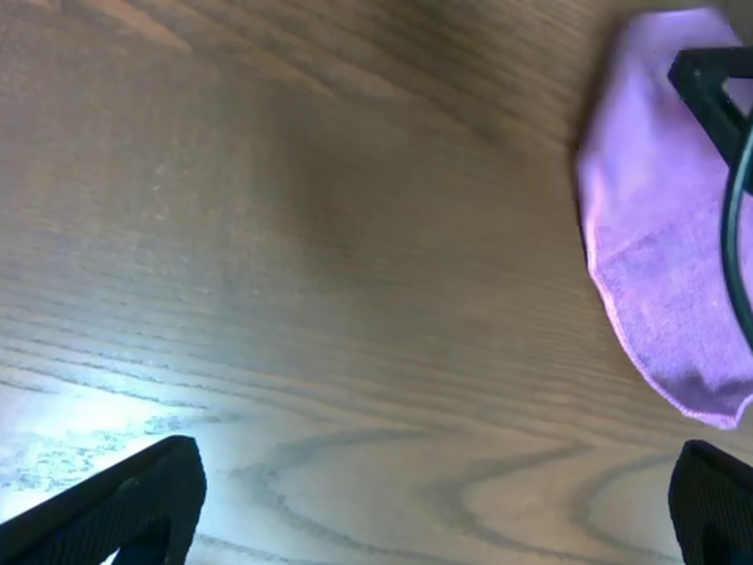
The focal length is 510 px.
how far forward along the tool axis is the purple terry cloth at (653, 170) relative to the finger tips

about 274 millimetres

left or right of the gripper, the purple terry cloth?

right

